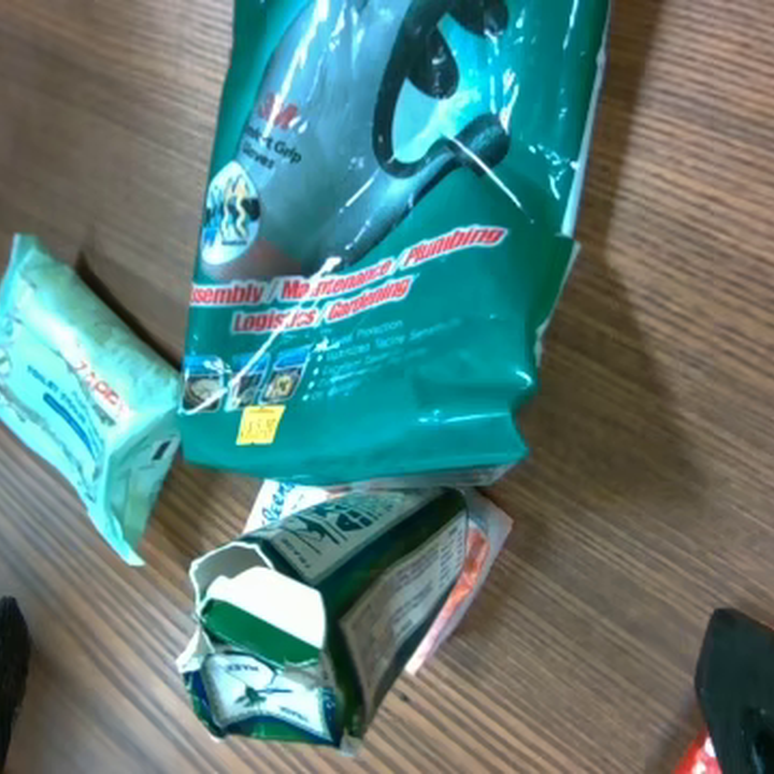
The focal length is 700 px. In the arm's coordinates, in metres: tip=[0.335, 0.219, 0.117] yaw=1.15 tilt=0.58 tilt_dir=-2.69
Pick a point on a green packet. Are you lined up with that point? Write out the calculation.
Green packet: at (323, 590)
Spot straight below the gripper: (559, 473)
Error right in the image ≈ -0.018 m
Error up in the image ≈ -0.002 m
Image right, in the arm's axes = (cos(yaw), sin(yaw)) = (cos(1.15), sin(1.15)) = (0.408, 0.913)
Image up, in the arm's axes = (-sin(yaw), cos(yaw)) = (-0.913, 0.408)
Move = error right × image right + error up × image up = -0.018 × (0.408, 0.913) + (-0.002) × (-0.913, 0.408) = (-0.006, -0.017) m
Goal = tip + move = (0.335, 0.219) + (-0.006, -0.017) = (0.329, 0.202) m
Length of the move = √((-0.006)² + (-0.017)²) = 0.018 m
Lined up (within 0.02 m)? 0.018 < 0.02, so yes
